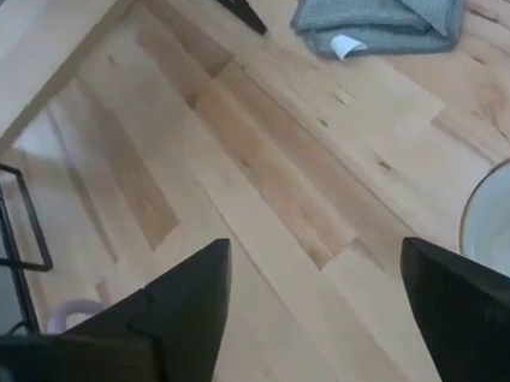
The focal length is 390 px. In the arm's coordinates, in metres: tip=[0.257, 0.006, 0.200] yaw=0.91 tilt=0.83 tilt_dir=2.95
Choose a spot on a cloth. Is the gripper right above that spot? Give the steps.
Cloth: pixel (393, 6)
Going straight down, the gripper lands at: (423, 300)
Gap right in the image ≈ 0.007 m (as if seen from straight overhead; perspective puts the point's pixel left of the landing spot)
Gap up in the image ≈ 0.264 m
Image right, in the arm's axes = (cos(yaw), sin(yaw)) = (cos(0.91), sin(0.91)) = (0.614, 0.790)
Image up, in the arm's axes = (-sin(yaw), cos(yaw)) = (-0.790, 0.614)
Move = gap right · image right + gap up · image up = 0.007 · (0.614, 0.790) + 0.264 · (-0.790, 0.614) = (-0.204, 0.168) m
Goal = tip + move = (0.257, 0.006) + (-0.204, 0.168) = (0.053, 0.174) m
Distance to move = √((-0.204)² + 0.168²) = 0.264 m
Lined up (within 0.02 m)? 0.264 ≥ 0.02, so no
